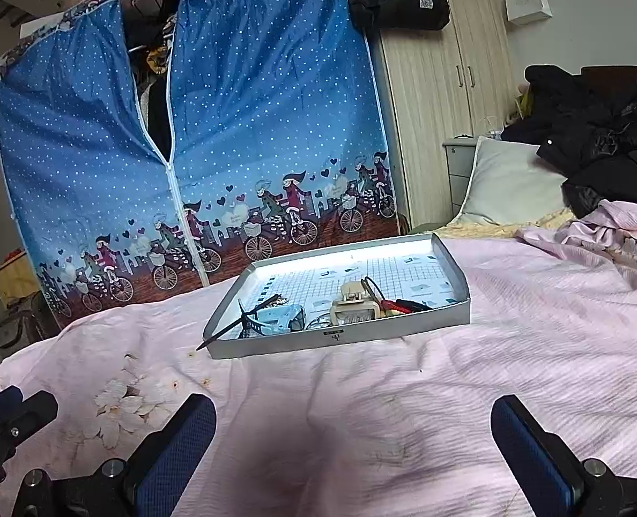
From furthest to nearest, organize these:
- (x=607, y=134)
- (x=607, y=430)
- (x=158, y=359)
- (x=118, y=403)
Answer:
(x=607, y=134) > (x=158, y=359) > (x=118, y=403) > (x=607, y=430)

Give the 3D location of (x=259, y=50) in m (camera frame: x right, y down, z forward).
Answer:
(-0.225, -0.740, 0.982)

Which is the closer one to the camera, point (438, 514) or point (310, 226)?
point (438, 514)

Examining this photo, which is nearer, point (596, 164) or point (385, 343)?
point (385, 343)

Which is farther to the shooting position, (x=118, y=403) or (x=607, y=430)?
(x=118, y=403)

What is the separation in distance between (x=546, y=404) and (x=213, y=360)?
0.399 m

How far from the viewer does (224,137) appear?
3.392ft

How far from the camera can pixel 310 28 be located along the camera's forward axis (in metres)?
0.985

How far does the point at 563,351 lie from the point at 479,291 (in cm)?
17.3

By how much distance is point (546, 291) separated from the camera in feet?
1.090

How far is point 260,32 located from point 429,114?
2.402 ft

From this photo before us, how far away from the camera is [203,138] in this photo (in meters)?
1.037

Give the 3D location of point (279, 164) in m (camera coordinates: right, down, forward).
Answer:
(-0.136, -0.321, 1.091)

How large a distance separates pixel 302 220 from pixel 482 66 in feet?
3.496

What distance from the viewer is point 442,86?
1.173 metres

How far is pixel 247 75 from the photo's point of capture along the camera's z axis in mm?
1013

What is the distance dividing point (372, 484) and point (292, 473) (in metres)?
0.069

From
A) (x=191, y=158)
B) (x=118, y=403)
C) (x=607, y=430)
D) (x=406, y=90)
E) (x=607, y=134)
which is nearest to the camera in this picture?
(x=607, y=430)

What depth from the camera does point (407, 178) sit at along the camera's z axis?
1287 millimetres

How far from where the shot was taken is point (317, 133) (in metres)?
1.089

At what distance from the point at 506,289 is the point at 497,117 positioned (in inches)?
49.35

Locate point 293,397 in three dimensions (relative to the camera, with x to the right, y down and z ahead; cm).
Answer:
(-2.8, 14.4, 32.2)

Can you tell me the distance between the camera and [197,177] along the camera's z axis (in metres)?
1.050
